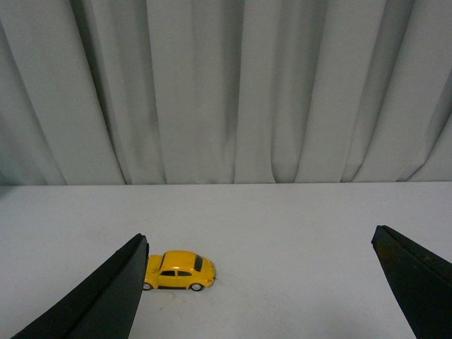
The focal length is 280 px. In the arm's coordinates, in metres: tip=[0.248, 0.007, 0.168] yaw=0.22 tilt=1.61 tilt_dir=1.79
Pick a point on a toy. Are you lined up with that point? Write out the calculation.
Toy: pixel (179, 271)
Where the gripper would land if it went straight down: below the image
Error right in the image ~ -0.073 m
Error up in the image ~ 0.182 m
Image right, in the arm's axes = (cos(yaw), sin(yaw)) = (cos(0.22), sin(0.22)) = (0.976, 0.218)
Image up, in the arm's axes = (-sin(yaw), cos(yaw)) = (-0.218, 0.976)
Move = error right * image right + error up * image up = -0.073 * (0.976, 0.218) + 0.182 * (-0.218, 0.976) = (-0.111, 0.162) m
New position = tip + move = (0.248, 0.007) + (-0.111, 0.162) = (0.137, 0.169) m
Length of the move = sqrt((-0.111)**2 + 0.162**2) = 0.196 m
Lined up (within 0.02 m)? 0.196 >= 0.02, so no
